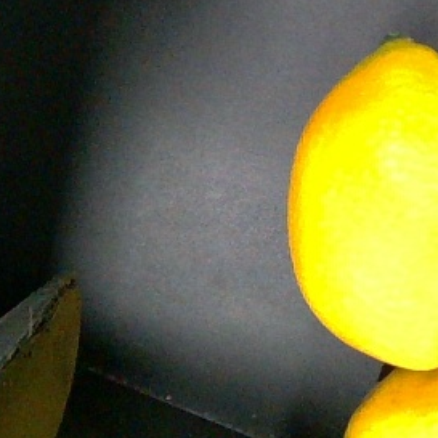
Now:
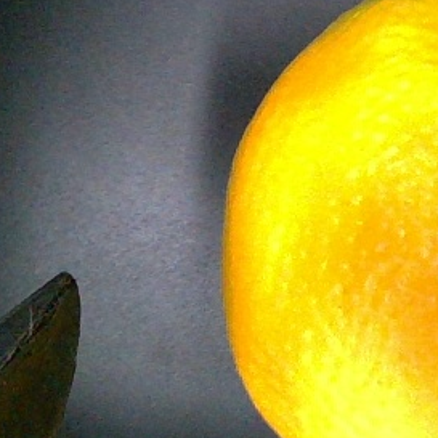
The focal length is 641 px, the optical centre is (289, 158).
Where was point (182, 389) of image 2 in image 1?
[230, 308]
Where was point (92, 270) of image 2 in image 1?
[176, 216]
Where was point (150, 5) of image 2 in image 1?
[235, 38]
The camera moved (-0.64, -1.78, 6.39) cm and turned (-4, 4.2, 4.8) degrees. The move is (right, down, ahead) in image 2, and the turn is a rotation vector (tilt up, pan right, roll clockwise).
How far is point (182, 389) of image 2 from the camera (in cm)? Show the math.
In image 1: (230, 308)
Lens distortion: small
With the camera's turn undone = (230, 308) rotated by (4, -4.2, -4.8) degrees = (194, 269)
Disparity in y = 269 - 389 = -120 px
Pixels from centre = 269 - 158 = 111 px
Depth = (focal length * move down - pixels from centre * move ahead) / disparity = (641 * (-1.78) - 111 * 6.39) / (-120) = (-1140.98 - 709.29) / (-120) = -1850.27 / (-120) = 15.4 cm
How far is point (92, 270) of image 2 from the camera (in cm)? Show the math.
In image 1: (176, 216)
Lens distortion: small
With the camera's turn undone = (176, 216) rotated by (4, -4.2, -4.8) degrees = (131, 183)
Disparity in y = 183 - 270 = -87 px
Pixels from centre = 183 - 158 = 25 px
Depth = (focal length * move down - pixels from centre * move ahead) / disparity = (641 * (-1.78) - 25 * 6.39) / (-87) = (-1140.98 - 159.75) / (-87) = -1300.73 / (-87) = 15.0 cm
